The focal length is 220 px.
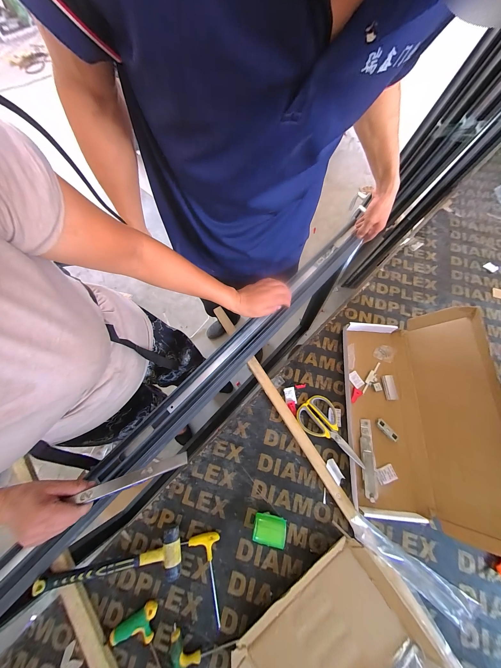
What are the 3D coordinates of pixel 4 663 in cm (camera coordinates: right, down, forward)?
(-43.8, 58.6, 39.0)

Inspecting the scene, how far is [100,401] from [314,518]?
1.563ft

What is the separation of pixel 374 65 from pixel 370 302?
0.502 meters

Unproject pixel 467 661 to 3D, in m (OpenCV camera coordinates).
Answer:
(0.380, 0.573, 0.383)

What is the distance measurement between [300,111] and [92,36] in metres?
0.213

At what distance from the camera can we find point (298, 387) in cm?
54.5

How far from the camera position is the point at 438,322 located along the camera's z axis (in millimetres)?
511

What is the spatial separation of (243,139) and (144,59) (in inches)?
4.22

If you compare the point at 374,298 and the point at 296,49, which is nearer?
the point at 296,49

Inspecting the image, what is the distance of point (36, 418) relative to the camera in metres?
0.243

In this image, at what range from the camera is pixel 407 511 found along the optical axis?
44.8cm

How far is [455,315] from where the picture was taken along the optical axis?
48.5 cm

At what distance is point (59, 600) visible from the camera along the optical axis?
41.7cm

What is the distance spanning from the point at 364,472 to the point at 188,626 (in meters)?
0.437

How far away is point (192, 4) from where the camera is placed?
6.28 inches

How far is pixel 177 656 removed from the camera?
37.8 centimetres

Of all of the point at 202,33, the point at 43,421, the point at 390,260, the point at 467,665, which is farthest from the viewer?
the point at 390,260

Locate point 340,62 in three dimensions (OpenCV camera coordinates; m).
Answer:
(0.079, -0.238, 0.192)

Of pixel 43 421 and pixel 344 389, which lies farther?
pixel 344 389

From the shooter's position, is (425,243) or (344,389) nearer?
(344,389)

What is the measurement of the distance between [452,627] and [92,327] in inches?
31.23

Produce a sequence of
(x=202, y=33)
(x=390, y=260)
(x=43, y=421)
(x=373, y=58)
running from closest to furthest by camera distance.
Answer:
(x=202, y=33), (x=373, y=58), (x=43, y=421), (x=390, y=260)

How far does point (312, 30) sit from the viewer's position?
0.560ft
